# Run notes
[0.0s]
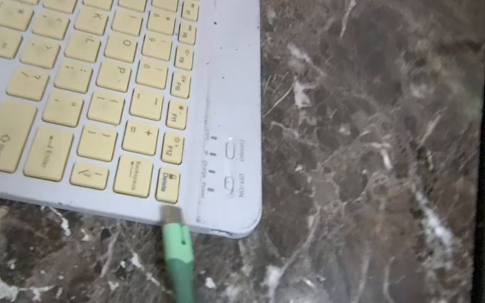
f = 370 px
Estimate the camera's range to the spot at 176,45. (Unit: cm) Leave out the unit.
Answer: 18.8
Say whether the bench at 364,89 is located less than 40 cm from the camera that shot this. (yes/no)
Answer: yes
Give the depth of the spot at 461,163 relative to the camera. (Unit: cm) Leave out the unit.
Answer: 22.8
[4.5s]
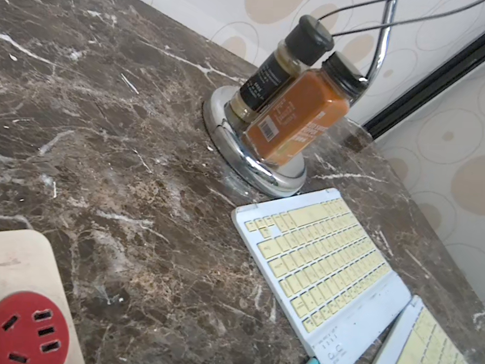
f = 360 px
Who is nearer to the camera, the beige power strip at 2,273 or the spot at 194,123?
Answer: beige power strip at 2,273
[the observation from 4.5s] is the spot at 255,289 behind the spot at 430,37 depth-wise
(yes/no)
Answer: no
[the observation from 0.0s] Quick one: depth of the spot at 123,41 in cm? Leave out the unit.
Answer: 17.6
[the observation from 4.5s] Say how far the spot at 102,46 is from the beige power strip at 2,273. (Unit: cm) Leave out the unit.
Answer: 28.1
